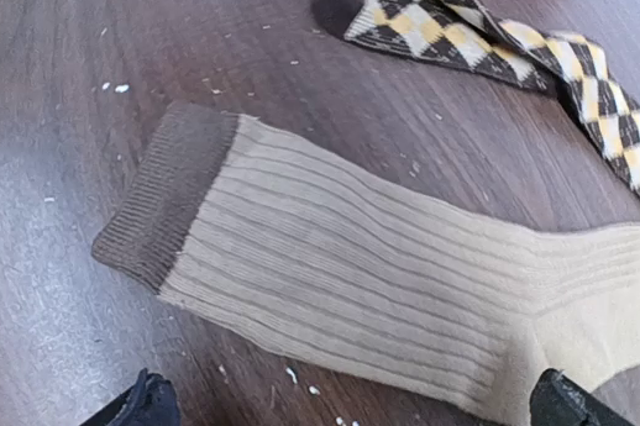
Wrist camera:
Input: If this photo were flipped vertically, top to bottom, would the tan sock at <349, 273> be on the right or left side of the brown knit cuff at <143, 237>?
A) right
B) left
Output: A
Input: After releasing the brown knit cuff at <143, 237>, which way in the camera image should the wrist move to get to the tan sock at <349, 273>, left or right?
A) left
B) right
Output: B
